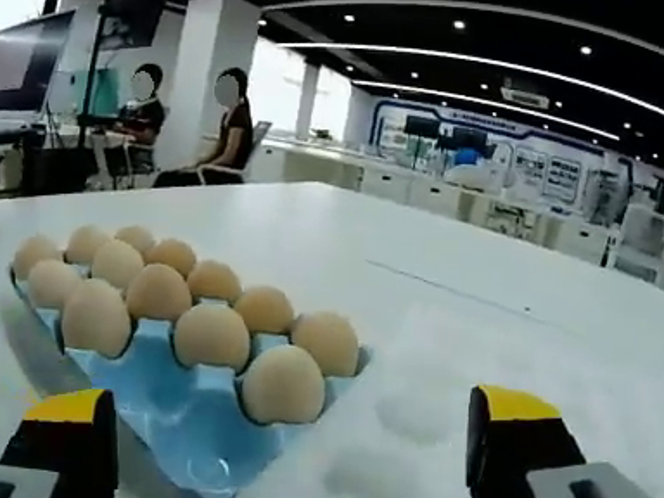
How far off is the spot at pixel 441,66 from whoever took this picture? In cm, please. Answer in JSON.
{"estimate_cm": 532.9}
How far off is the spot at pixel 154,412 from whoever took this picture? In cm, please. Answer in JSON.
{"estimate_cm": 13.6}
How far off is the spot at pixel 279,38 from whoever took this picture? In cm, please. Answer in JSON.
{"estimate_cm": 504.1}
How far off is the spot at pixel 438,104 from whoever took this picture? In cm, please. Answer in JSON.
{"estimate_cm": 569.4}
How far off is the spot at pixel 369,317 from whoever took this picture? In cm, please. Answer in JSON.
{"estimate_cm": 34.4}
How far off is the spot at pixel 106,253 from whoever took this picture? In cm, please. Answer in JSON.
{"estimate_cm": 21.8}
